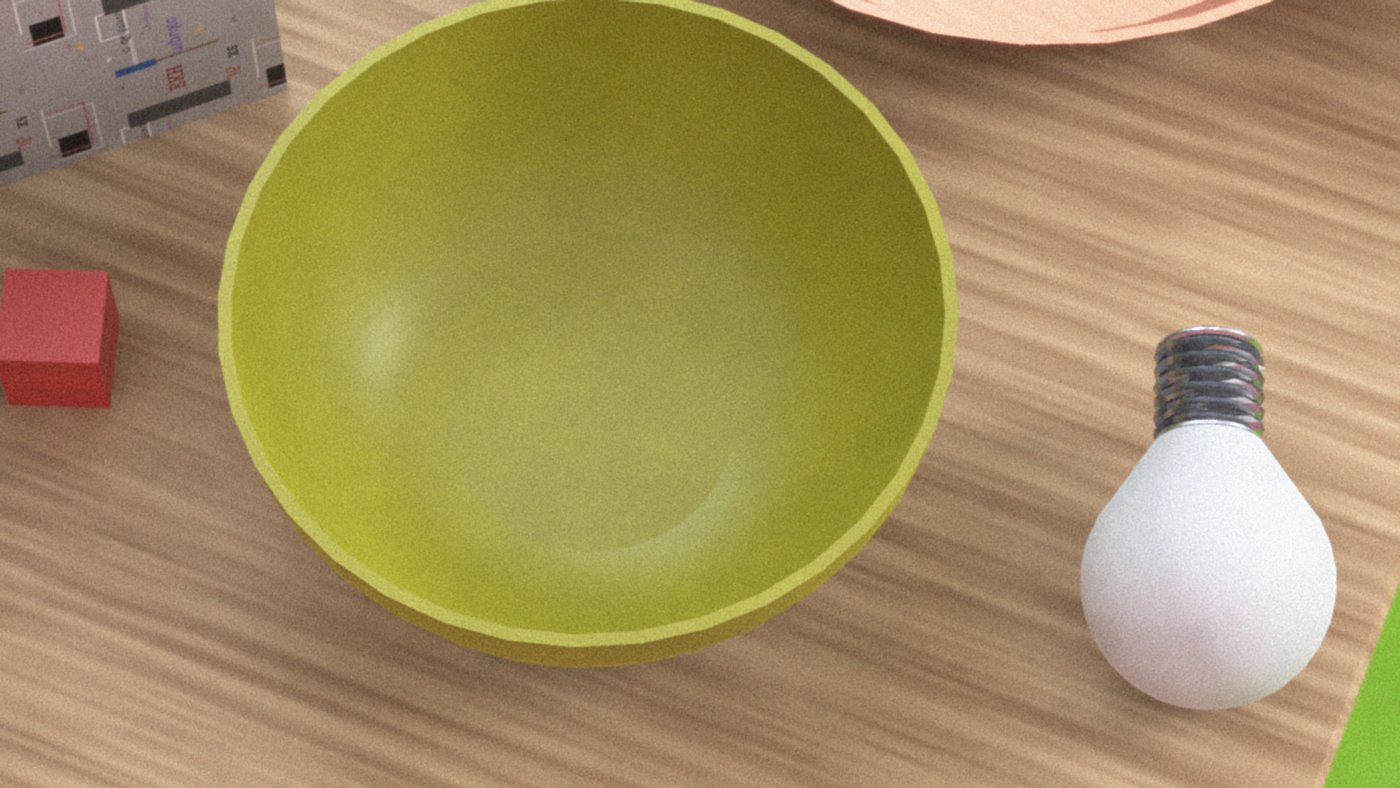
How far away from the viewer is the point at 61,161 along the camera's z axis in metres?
1.08

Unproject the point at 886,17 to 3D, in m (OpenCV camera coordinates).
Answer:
(0.044, -0.090, 1.053)

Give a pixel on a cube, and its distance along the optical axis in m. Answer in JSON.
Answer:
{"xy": [58, 338], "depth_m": 1.038}

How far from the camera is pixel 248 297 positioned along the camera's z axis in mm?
1012

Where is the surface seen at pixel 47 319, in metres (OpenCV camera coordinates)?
(-0.153, -0.018, 1.040)

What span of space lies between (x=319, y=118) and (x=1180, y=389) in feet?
0.68

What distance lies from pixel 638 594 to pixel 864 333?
0.266ft

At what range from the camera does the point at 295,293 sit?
1032 millimetres

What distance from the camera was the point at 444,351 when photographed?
3.471ft

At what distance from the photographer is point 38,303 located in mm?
1042

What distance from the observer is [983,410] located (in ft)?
3.47

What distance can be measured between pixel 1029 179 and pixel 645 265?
0.322 ft

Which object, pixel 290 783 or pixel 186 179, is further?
pixel 186 179

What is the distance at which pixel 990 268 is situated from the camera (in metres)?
1.07

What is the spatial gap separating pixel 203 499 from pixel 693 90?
0.496 ft

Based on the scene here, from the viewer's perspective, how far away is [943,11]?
43.38 inches
